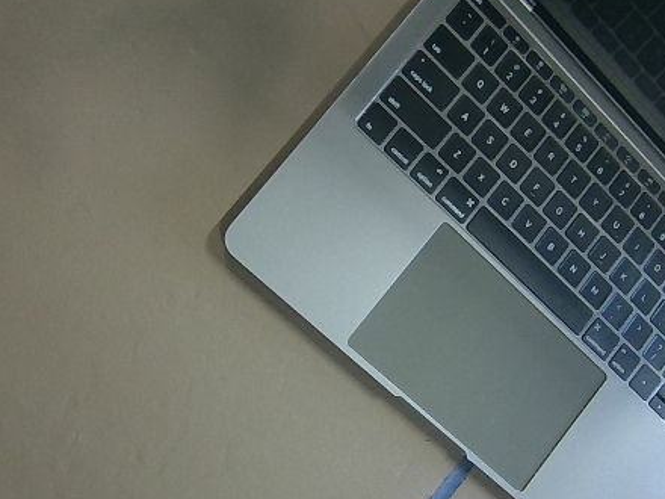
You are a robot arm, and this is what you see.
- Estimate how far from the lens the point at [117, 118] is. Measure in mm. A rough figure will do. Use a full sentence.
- The camera sees the point at [117, 118] at a depth of 343 mm.
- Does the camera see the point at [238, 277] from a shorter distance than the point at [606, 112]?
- yes
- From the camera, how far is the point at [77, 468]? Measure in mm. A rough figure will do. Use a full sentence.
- In this image, the depth of the point at [77, 468] is roughly 335 mm.
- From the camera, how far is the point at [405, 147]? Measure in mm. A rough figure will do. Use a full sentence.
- The z-distance from the camera to the point at [405, 147] is 381 mm.
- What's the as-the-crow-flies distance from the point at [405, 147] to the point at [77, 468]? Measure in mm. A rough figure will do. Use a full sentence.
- The distance of the point at [405, 147] from the point at [77, 468] is about 234 mm.
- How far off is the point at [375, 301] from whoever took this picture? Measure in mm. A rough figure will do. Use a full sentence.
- Relative to the camera, the point at [375, 301] sits at a depth of 375 mm.
